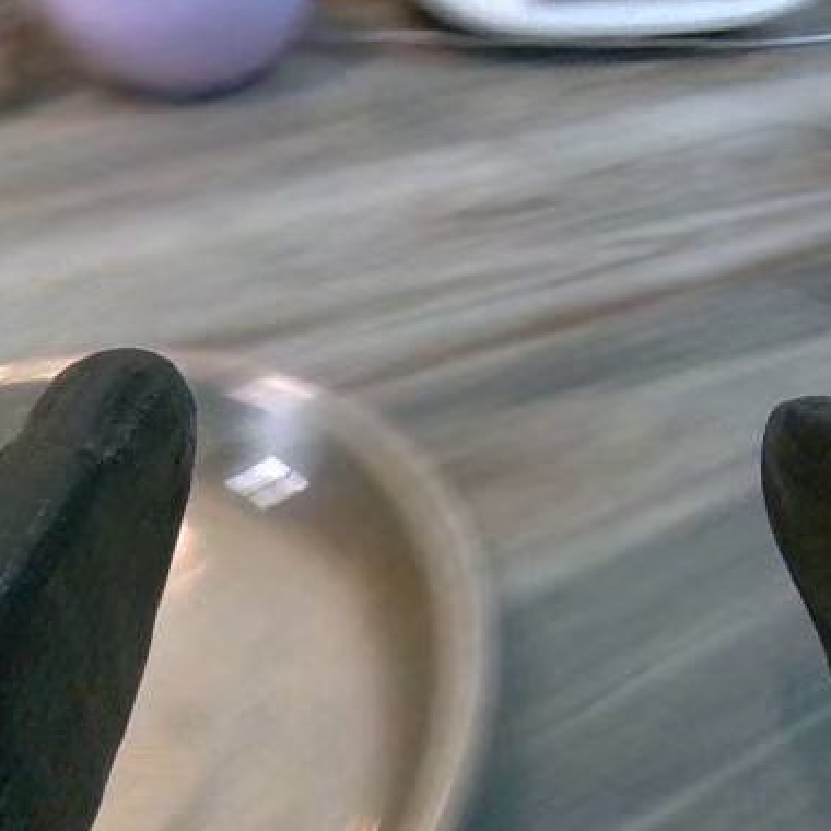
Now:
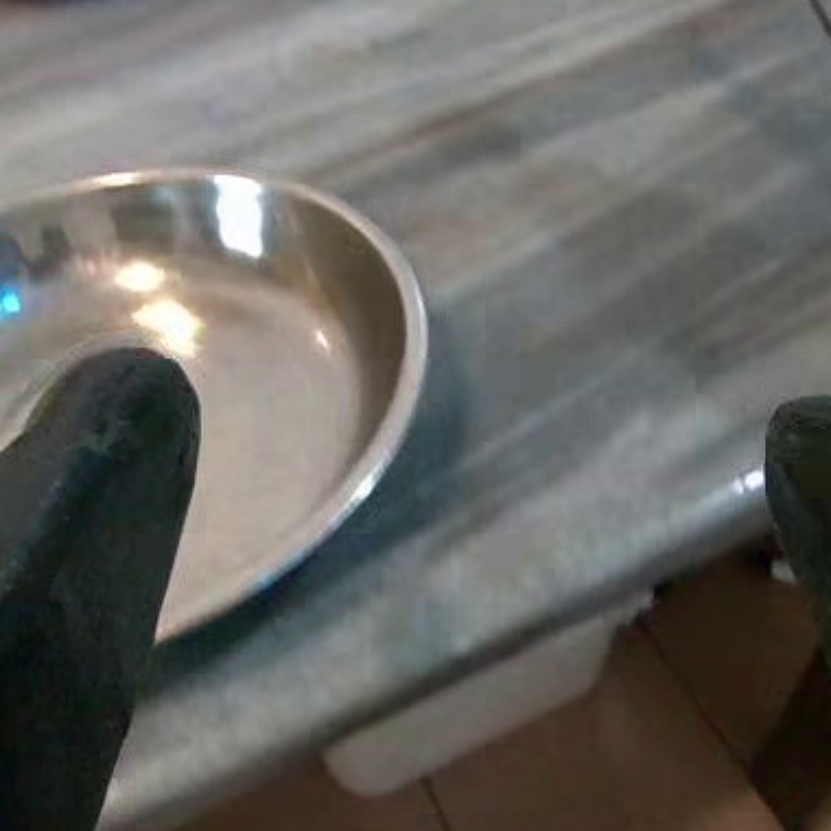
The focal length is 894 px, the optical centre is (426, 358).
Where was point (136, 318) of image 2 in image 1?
hidden
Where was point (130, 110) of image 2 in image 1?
[204, 245]
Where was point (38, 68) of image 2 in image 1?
[122, 179]
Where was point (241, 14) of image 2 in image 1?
[353, 146]
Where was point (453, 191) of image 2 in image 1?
[553, 424]
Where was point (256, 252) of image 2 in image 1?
[291, 484]
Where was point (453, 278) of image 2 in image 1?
[533, 560]
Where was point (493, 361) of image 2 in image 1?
[565, 709]
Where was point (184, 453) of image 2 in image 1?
on the gripper
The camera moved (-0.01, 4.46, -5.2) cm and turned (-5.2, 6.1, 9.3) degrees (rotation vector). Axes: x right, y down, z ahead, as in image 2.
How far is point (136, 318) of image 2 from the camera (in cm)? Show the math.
Same point in image 1: hidden, so can't triangulate
Depth by eye ≈ 23.5 cm
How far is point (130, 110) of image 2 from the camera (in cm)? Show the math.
Same point in image 1: (204, 245)
Lens distortion: small
With the camera's turn undone = (204, 245) rotated by (5.2, -6.1, -9.3) degrees = (73, 204)
Disparity in y = 204 − 110 = 94 px
Pixels from centre = 204 − 358 = -154 px
Depth = (focal length × move down − pixels from centre × move ahead) ÷ disparity = (894 × 4.46 − (-154) × (-5.2)) ÷ 94 = (3987.24 − 800.8) ÷ 94 = 3186.44 ÷ 94 = 33.9 cm
